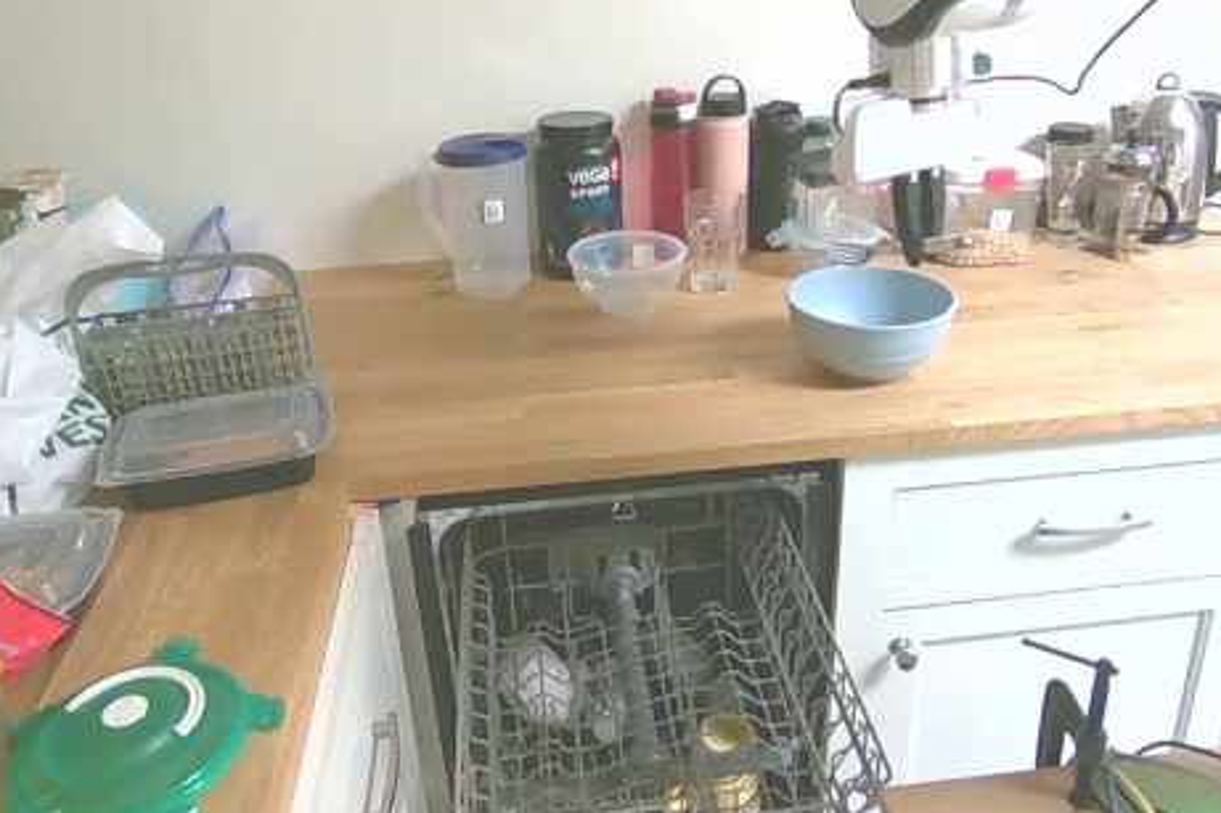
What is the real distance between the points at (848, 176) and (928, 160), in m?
0.096
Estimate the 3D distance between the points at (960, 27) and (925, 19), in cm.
5.9
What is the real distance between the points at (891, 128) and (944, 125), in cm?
6.7
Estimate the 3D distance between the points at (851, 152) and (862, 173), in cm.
2.4
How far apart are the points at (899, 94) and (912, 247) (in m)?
0.160
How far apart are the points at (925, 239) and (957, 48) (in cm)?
19.2
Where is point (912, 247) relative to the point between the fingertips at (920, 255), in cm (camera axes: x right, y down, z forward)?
-1.1, -0.8, -0.9
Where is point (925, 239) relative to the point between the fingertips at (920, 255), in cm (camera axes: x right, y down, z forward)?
0.3, -1.6, -0.8
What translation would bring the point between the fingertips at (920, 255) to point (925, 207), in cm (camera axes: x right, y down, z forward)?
-0.1, -4.8, -1.8
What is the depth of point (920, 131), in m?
1.027
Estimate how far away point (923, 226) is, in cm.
106.0
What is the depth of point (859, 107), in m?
0.988
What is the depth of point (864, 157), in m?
1.000
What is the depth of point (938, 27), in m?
0.884
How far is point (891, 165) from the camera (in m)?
1.017
